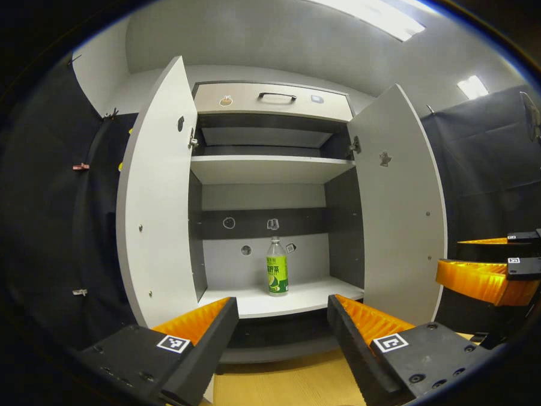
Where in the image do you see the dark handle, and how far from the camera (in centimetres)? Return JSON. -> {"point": [278, 94], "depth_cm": 53}
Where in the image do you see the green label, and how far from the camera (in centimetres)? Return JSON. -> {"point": [277, 268], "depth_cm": 55}
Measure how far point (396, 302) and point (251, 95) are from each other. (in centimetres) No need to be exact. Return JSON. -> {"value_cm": 78}
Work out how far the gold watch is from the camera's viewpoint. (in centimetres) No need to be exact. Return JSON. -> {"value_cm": null}
